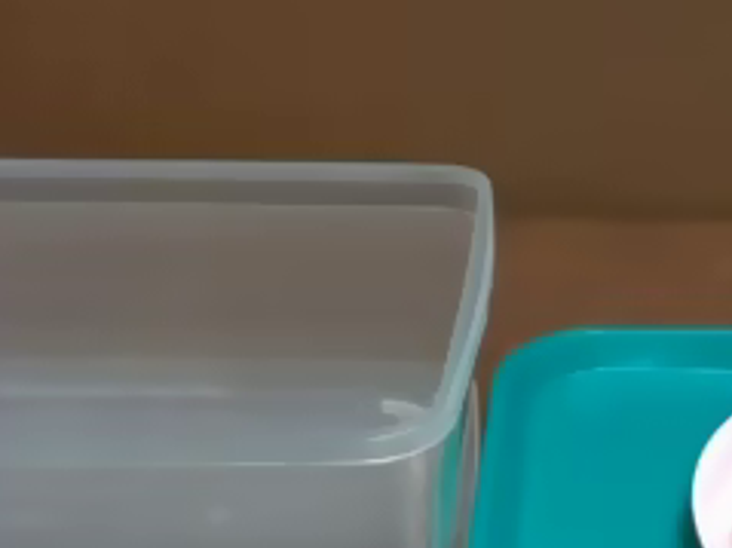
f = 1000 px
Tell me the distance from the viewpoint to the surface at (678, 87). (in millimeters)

572

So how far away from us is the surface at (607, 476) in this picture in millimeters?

375

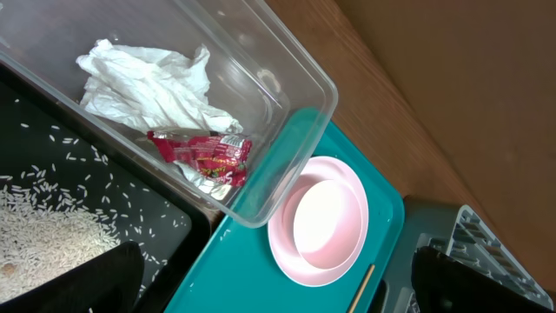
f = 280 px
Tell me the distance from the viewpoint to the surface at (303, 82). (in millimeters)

336

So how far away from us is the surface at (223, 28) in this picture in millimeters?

347

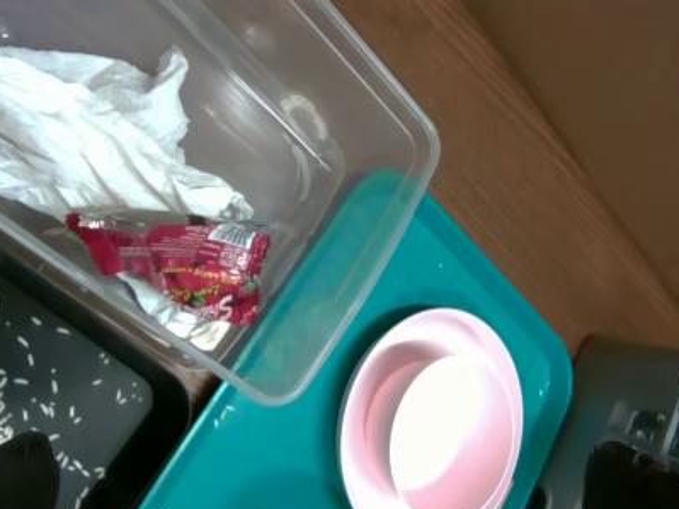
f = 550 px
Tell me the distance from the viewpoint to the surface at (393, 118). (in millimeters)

327

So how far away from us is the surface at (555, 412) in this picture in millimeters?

515

